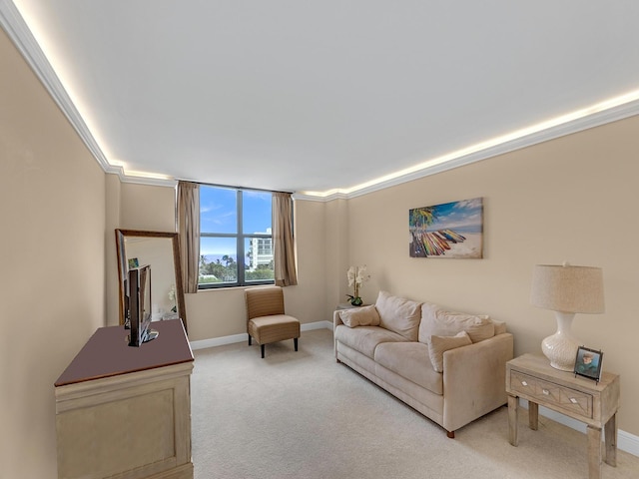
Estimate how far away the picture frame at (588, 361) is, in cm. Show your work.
Edge pixels: (591, 348), (584, 377)
Actual span ≈ 20.6 cm
Span in the image = √((591 − 584)² + (377 − 348)²) = 30 px
Focal length ≈ 290 px
Depth = focal length × actual span / span in the image = 290 × 20.6 / 30 = 199.1 cm
